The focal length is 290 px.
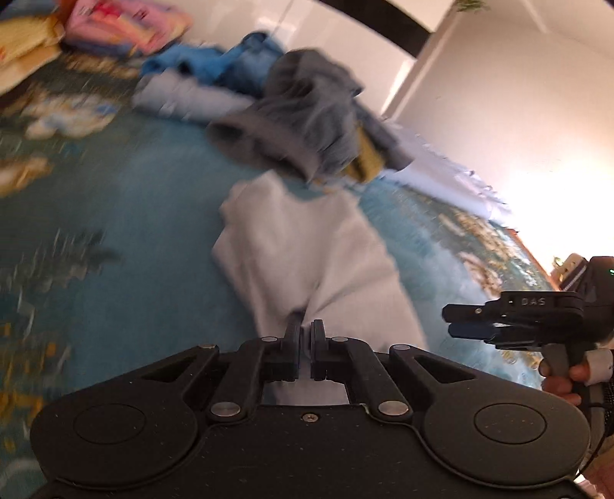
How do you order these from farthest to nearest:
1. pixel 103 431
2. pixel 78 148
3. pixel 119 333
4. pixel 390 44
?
pixel 390 44, pixel 78 148, pixel 119 333, pixel 103 431

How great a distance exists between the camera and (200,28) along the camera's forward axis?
1.184m

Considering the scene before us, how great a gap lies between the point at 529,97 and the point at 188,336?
306.6cm

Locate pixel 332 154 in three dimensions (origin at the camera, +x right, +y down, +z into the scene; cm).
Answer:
(3.4, -16.3, 43.9)

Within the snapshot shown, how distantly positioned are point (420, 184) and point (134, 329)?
0.719m

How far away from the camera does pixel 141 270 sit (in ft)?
0.649

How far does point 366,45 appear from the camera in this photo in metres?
1.543

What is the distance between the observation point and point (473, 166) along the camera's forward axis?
95.51 inches

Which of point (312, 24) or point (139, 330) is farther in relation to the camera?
point (312, 24)

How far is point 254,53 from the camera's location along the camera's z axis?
0.465 metres

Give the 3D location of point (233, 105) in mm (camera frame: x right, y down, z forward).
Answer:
(-138, -264, 442)

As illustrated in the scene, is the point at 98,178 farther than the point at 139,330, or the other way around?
the point at 98,178

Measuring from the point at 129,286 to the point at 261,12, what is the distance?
181.3cm

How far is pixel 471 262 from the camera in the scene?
53.8cm

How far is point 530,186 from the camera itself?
6.175 ft

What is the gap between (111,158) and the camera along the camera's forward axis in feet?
0.920

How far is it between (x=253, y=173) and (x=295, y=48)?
5.243 feet

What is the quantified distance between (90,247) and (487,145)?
301.6 cm

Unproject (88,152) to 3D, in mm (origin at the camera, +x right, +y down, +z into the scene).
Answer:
(-288, -134, 267)

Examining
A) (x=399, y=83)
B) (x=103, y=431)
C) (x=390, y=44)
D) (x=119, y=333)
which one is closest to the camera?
(x=103, y=431)

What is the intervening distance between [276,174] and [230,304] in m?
0.280

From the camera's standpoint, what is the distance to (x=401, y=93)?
3231 millimetres

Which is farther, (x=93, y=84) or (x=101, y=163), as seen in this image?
(x=93, y=84)
